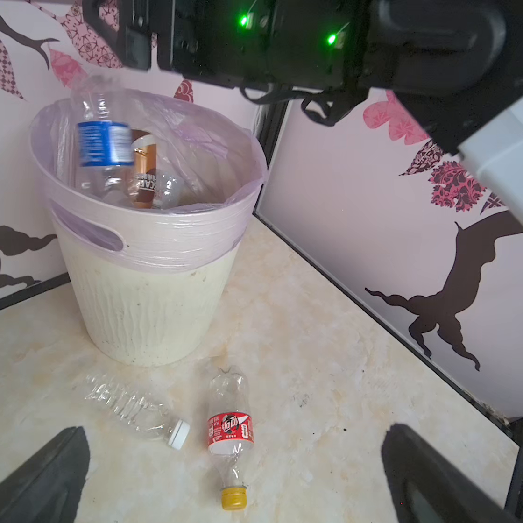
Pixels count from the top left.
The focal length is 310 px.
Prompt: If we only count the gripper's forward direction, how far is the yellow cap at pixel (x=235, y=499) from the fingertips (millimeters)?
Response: Approximately 152 millimeters.

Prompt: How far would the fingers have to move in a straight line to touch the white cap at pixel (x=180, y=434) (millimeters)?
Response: Around 362 millimeters, I'd say.

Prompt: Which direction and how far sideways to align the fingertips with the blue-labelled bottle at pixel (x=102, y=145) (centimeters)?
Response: Roughly 13.3 centimeters left for the blue-labelled bottle at pixel (x=102, y=145).

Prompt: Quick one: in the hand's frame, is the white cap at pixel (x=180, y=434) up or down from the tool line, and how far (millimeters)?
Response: In the gripper's frame, the vertical correction needed to align with the white cap at pixel (x=180, y=434) is 283 millimeters down.

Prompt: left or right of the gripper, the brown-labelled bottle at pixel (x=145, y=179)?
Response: left

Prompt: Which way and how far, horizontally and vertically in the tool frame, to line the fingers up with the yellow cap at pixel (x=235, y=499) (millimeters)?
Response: The alignment correction needed for the yellow cap at pixel (x=235, y=499) in the end effector's frame is 5 millimeters right and 305 millimeters down.

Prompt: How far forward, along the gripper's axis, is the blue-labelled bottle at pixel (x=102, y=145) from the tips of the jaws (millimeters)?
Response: Estimated 288 millimeters.

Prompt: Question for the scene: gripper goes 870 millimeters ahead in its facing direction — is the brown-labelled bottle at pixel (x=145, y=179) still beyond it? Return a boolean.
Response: false

